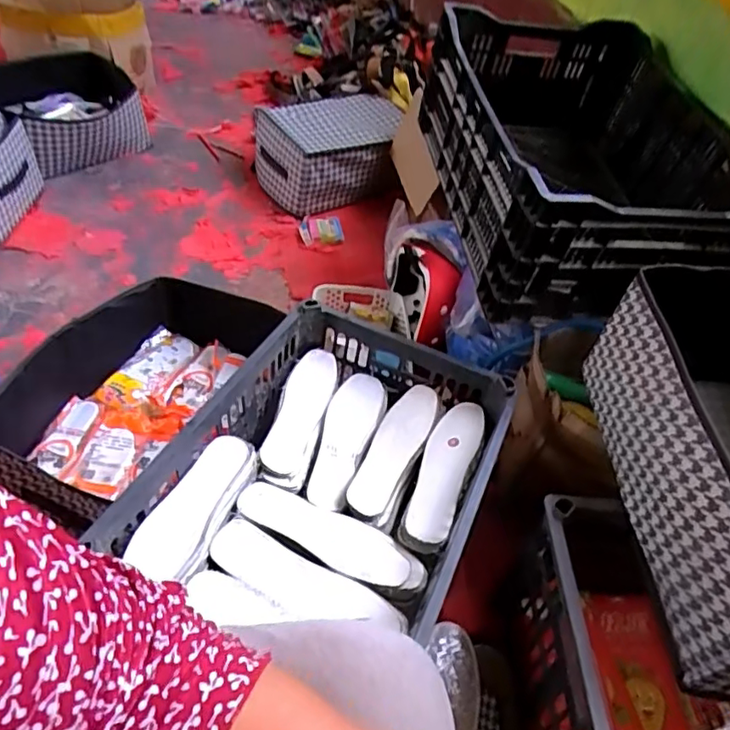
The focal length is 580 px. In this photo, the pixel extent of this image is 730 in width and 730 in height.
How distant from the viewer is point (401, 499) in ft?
2.51

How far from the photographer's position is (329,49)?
80.39 inches

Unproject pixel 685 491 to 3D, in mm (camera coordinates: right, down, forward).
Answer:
(308, 122, 561)

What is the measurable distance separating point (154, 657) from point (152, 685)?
12mm

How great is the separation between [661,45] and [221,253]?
41.40 inches

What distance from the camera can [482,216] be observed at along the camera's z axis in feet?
3.00

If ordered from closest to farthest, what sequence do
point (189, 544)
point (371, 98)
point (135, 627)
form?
1. point (135, 627)
2. point (189, 544)
3. point (371, 98)

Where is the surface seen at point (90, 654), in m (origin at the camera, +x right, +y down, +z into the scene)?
(-0.113, 0.119, 0.241)

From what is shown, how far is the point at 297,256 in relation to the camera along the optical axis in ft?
4.72

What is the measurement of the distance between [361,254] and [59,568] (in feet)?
4.25

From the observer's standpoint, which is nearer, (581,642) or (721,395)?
(581,642)

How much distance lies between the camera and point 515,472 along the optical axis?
90.8 cm

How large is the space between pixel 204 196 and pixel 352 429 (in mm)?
991

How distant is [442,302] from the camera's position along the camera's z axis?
3.683ft

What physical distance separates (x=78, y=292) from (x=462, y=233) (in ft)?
2.75

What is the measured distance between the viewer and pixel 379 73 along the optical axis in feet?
5.31

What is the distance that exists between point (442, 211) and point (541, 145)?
0.862 feet

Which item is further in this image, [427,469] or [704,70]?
[704,70]

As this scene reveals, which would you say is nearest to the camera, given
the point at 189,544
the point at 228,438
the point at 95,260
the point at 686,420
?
the point at 686,420

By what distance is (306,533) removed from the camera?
2.298ft

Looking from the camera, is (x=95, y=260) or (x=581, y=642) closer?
(x=581, y=642)

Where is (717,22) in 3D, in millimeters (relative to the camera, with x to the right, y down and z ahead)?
(627, -609, 1037)

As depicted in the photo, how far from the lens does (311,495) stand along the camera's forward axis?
74.8cm
